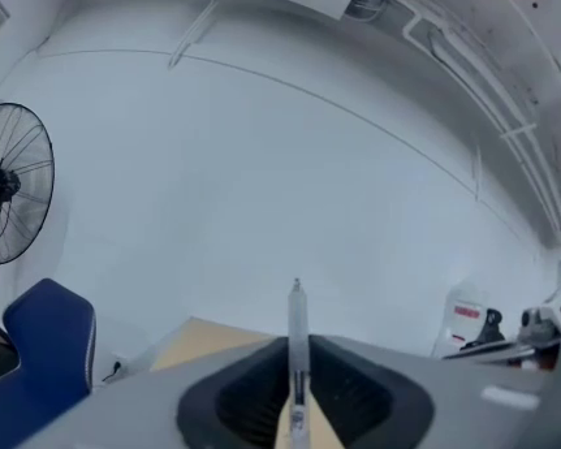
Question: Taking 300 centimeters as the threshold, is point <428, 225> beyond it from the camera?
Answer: no

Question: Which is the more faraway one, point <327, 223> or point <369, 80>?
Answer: point <369, 80>

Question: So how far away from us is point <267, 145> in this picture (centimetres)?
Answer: 101.5 centimeters

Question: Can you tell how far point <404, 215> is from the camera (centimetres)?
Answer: 113.3 centimeters

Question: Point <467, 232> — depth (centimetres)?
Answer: 127.2 centimeters

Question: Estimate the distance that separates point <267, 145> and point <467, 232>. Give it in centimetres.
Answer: 174.8 centimeters

